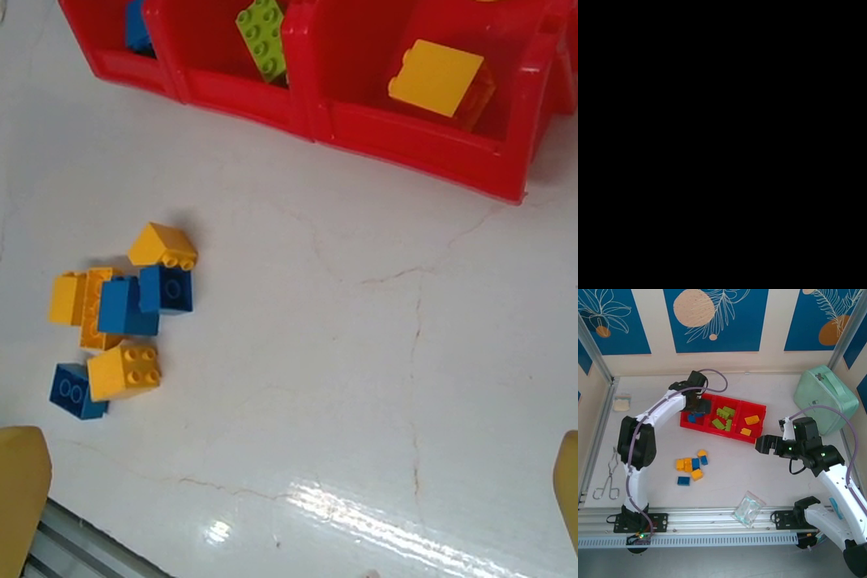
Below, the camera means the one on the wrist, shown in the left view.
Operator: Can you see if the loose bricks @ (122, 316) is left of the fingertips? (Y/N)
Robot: Y
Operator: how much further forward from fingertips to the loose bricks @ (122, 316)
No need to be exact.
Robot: 9 inches
